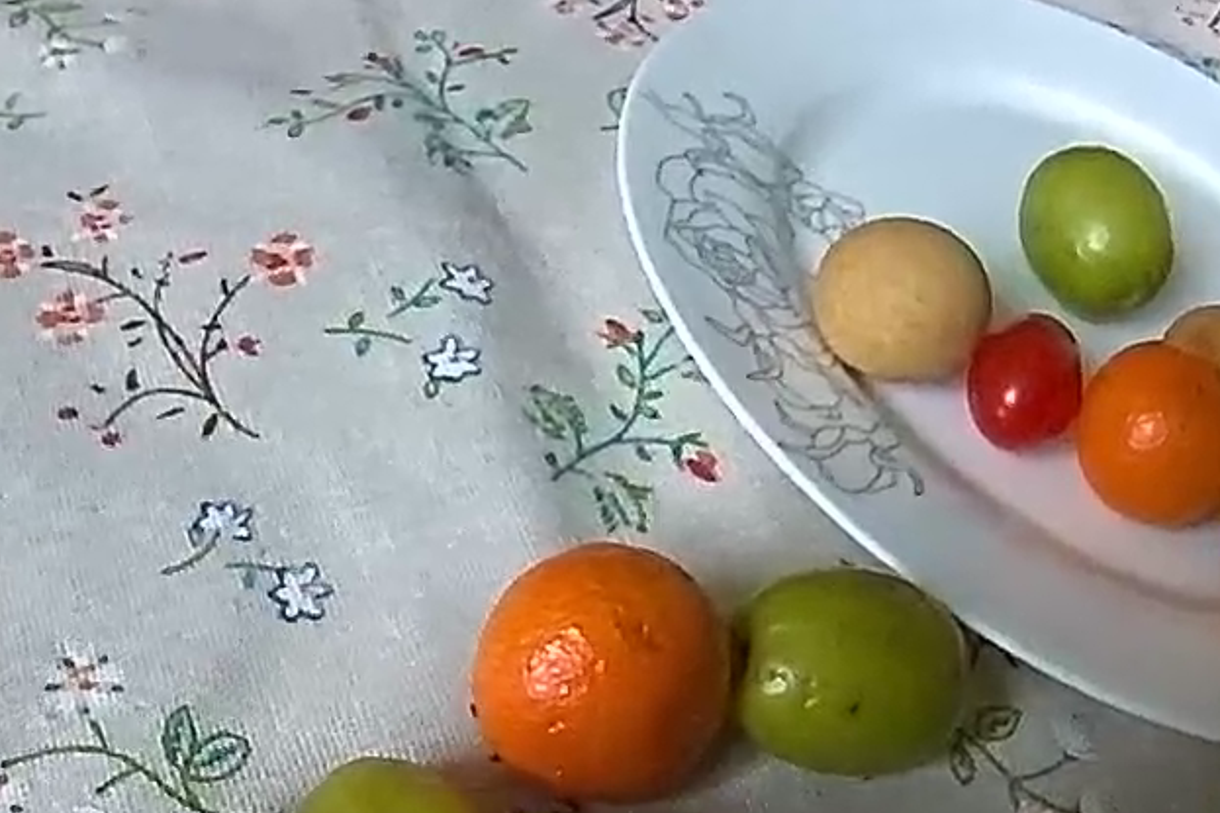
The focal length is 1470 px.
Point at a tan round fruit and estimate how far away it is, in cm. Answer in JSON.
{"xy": [897, 286], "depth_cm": 21.6}
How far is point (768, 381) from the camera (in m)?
0.22
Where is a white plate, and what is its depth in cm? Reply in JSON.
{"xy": [833, 100], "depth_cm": 28.0}
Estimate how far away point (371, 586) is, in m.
0.20
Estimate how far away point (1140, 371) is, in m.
0.21
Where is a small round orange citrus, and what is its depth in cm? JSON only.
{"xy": [604, 649], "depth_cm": 16.5}
